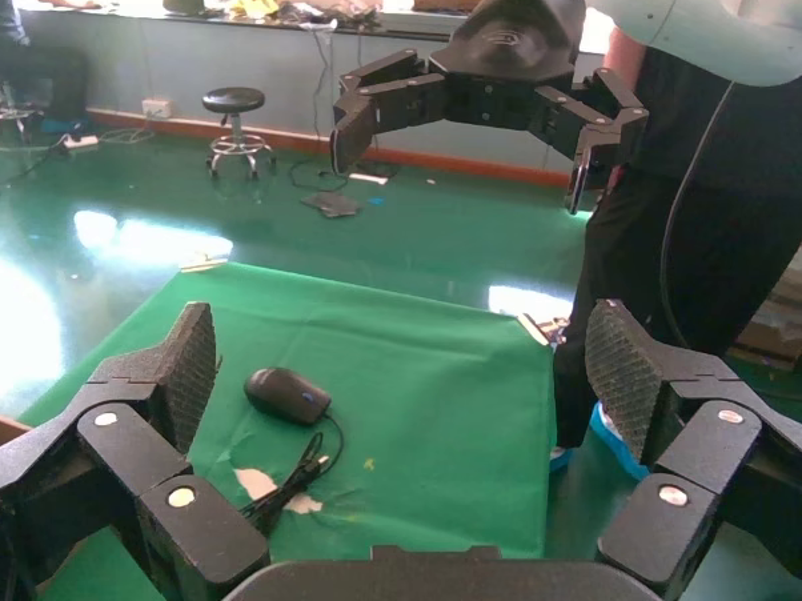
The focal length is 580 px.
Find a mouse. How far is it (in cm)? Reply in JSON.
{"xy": [285, 395], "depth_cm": 66.9}
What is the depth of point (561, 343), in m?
0.849
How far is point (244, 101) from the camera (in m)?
3.002
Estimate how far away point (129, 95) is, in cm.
386.4
